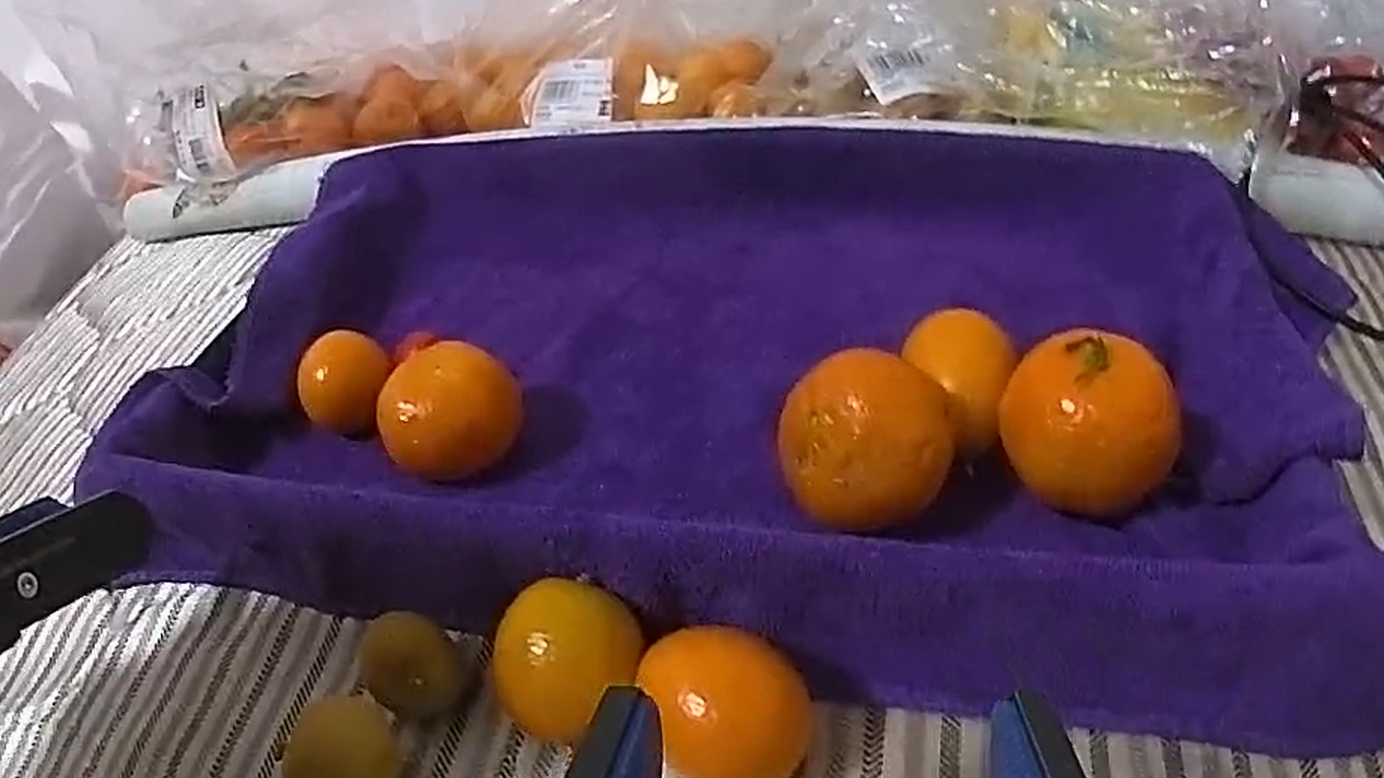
[request] If the robot picked up the purple towel @ (653, 285), which horizontal direction would it need to carry it to reach the orange @ (1088, 408)?
[reply] right
[request] Is the orange @ (1088, 408) too wide to grasp if the fingers open to 3 centimeters? True or false?
[reply] true
[request] Is the orange @ (1088, 408) a place that the purple towel @ (653, 285) reaches by moving closer to the camera or farther from the camera?
[reply] closer
[request] In this photo, which way must the purple towel @ (653, 285) travel vertically to reach the orange @ (1088, 408): up or down?
[reply] down
